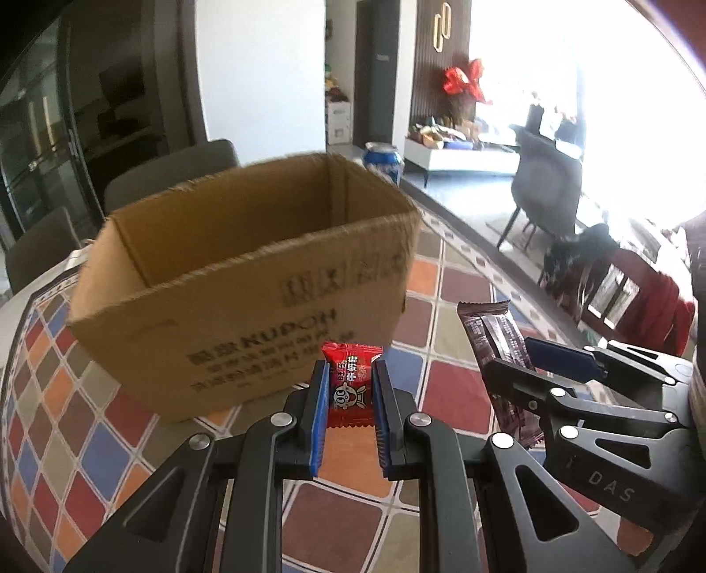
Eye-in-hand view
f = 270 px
Input: The spot at pixel (244, 157) is how far from the camera? In centimeters, please. Return JSON.
Output: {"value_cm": 113.1}
Input: How far away does the spot at pixel (209, 358) sit from the point where this was shot? In centimeters, please. Return JSON.
Output: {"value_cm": 15.4}
Input: In terms of distance from the camera, by what margin does the open cardboard box at (247, 317) exceed the small red candy at (350, 384)? In centimeters, please. Return JSON.
Output: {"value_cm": 3.7}
Input: Out of the spot at pixel (458, 113) and the spot at pixel (222, 471), which is closer in? Return JSON.
Output: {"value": "spot at pixel (222, 471)"}
Input: What's the depth of the spot at pixel (343, 484) in this frame? In centimeters, please. Return JSON.
Output: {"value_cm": 17.6}
Input: Say which is more distant from the camera: the spot at pixel (356, 385) or the spot at pixel (485, 149). Return JSON.
Output: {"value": "spot at pixel (485, 149)"}
